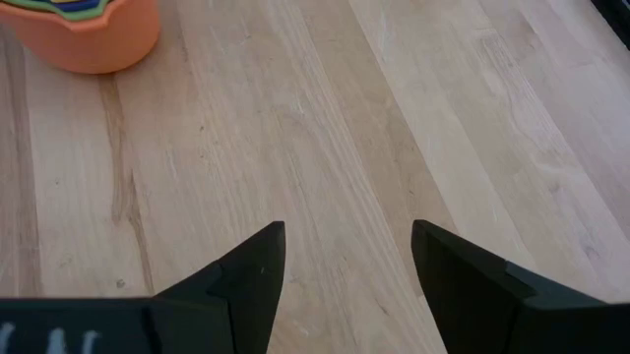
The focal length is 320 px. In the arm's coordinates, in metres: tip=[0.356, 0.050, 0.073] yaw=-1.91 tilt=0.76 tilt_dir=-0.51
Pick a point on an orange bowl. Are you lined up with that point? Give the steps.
Orange bowl: pixel (96, 45)
Spot straight below the gripper: (312, 262)
Offset right in the image: about -0.123 m
Offset up in the image: about 0.105 m
Image right, in the arm's axes = (cos(yaw), sin(yaw)) = (cos(-1.91), sin(-1.91)) = (-0.333, -0.943)
Image up, in the arm's axes = (-sin(yaw), cos(yaw)) = (0.943, -0.333)
Move = offset right * image right + offset up * image up = -0.123 * (-0.333, -0.943) + 0.105 * (0.943, -0.333) = (0.140, 0.081) m
New position = tip + move = (0.356, 0.050) + (0.140, 0.081) = (0.496, 0.131) m
Length of the move = sqrt(0.140^2 + 0.081^2) = 0.162 m
Lined up (within 0.02 m)? 0.162 >= 0.02, so no
